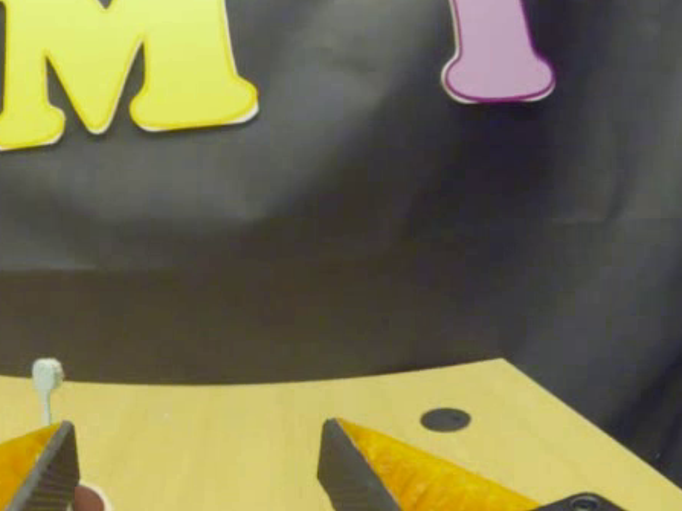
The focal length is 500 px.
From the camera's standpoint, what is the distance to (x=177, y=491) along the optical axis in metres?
0.36

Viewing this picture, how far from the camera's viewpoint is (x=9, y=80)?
45.8cm

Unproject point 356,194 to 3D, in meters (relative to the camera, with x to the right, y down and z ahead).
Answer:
(0.018, -0.074, 0.527)

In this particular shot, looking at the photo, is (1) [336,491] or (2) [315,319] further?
(2) [315,319]

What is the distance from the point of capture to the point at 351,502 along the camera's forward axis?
0.12 m

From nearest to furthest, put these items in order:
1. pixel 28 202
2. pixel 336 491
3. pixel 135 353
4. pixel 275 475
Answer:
1. pixel 336 491
2. pixel 275 475
3. pixel 28 202
4. pixel 135 353

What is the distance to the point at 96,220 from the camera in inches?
19.46

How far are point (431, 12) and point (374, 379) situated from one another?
0.49 metres

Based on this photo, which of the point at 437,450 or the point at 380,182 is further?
the point at 380,182

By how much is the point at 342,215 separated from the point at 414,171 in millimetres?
97

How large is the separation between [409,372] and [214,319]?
0.852 ft

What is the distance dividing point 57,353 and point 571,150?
71.3 centimetres

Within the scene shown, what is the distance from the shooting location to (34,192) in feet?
1.58

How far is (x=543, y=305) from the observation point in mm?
610

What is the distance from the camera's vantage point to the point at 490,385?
1.837 ft

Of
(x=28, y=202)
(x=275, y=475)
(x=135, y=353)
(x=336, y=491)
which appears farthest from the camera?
(x=135, y=353)

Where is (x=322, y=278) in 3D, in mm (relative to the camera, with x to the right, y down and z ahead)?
(-20, 29, 551)

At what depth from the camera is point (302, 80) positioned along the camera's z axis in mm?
493

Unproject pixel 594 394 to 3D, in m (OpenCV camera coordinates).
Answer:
(0.401, 0.237, 0.642)

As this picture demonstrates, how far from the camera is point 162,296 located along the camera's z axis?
52.9 cm

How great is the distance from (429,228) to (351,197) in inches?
3.96

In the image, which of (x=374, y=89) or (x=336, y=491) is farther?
(x=374, y=89)

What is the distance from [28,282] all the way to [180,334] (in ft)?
0.66
